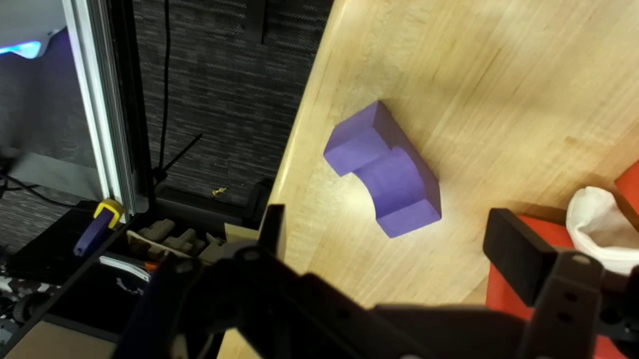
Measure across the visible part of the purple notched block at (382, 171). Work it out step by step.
Physical size ≈ 8.2 cm
Opposite edges: (346, 120), (422, 226)
Size in pixels = √((422 − 346)² + (226 − 120)²) = 130 px
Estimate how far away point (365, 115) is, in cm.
22.4
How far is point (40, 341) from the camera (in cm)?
105.7
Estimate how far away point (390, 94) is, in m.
0.229
